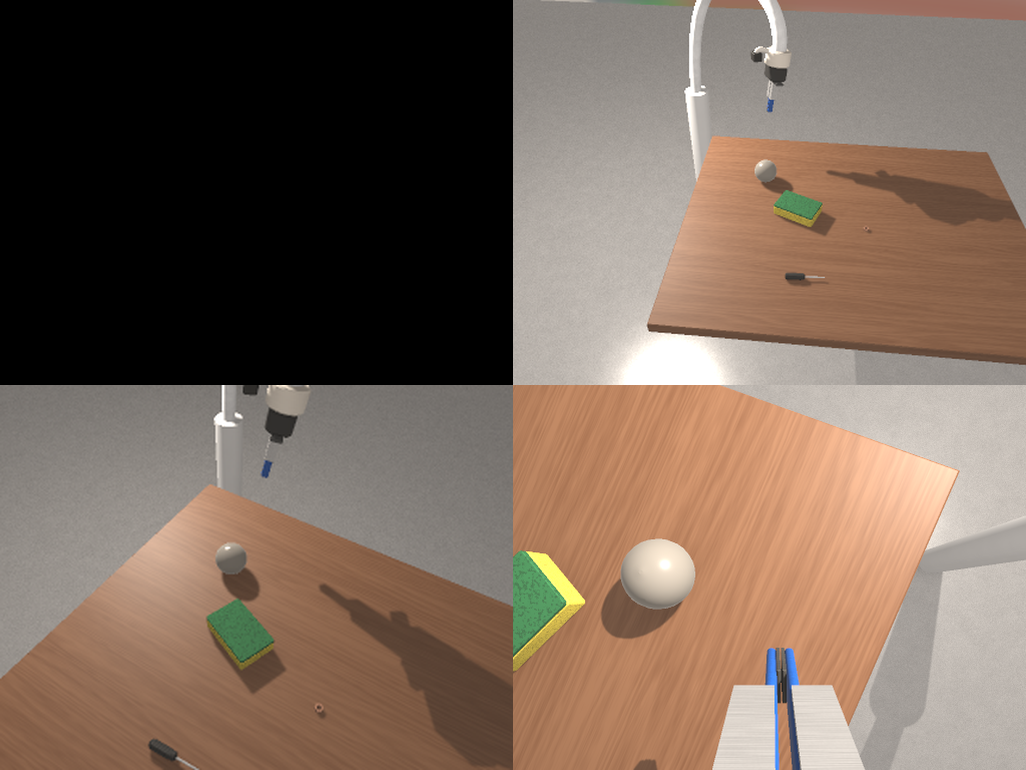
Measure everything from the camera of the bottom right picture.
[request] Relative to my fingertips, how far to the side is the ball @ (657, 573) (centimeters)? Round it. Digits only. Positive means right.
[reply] -10
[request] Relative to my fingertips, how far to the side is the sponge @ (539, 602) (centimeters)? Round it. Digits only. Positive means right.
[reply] -24
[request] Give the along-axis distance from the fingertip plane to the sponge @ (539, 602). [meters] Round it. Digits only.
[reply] 0.15
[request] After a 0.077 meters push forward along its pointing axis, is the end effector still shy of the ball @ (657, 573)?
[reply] yes
